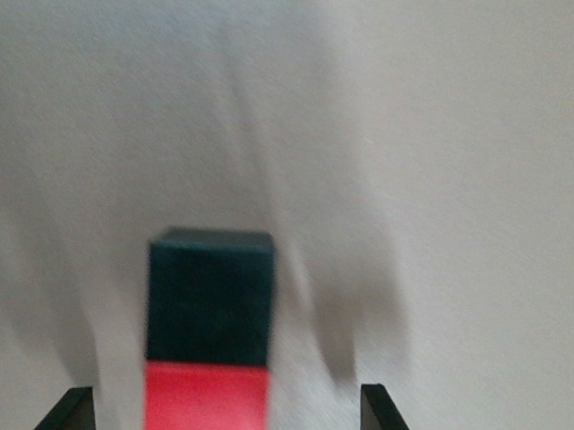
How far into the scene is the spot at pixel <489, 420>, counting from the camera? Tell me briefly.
Maybe 0.166 m.
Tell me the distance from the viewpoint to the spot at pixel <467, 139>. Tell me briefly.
Somewhere near 0.158 m.
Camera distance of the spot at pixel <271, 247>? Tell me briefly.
0.122 m.
